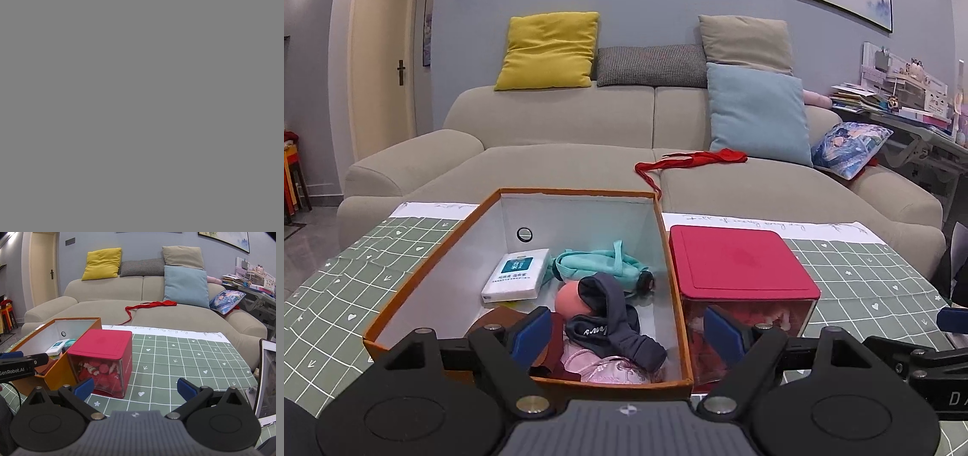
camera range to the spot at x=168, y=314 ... 78.0 cm
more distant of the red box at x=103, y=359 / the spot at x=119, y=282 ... The spot at x=119, y=282
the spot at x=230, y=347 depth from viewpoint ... 46.2 cm
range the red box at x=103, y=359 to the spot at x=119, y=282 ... 118.9 cm
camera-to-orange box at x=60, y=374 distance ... 21.6 cm
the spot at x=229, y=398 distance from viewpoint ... 7.2 cm
